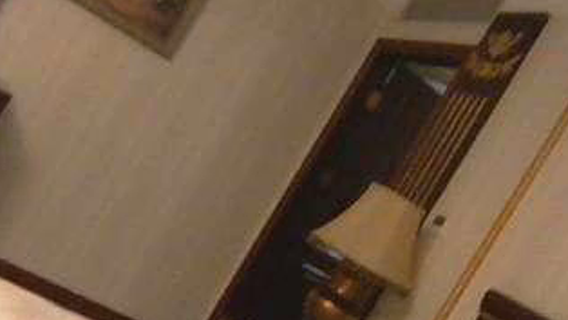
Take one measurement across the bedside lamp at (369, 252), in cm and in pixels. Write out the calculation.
Real size ≈ 57.7 cm
Edges: (304, 314), (418, 206)
Size in the image = √((418 − 304)² + (314 − 206)²) = 157 px
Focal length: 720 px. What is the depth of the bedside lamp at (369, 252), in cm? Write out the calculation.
Distance from the camera = focal length × real size ÷ size in the image = 720 × 57.7 ÷ 157 = 264.6 cm
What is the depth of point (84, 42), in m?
3.347
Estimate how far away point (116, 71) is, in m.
3.429
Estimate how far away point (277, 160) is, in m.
3.815
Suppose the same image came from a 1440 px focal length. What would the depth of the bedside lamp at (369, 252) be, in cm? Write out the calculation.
Distance from the camera = focal length × real size ÷ size in the image = 1440 × 57.7 ÷ 157 = 529.2 cm
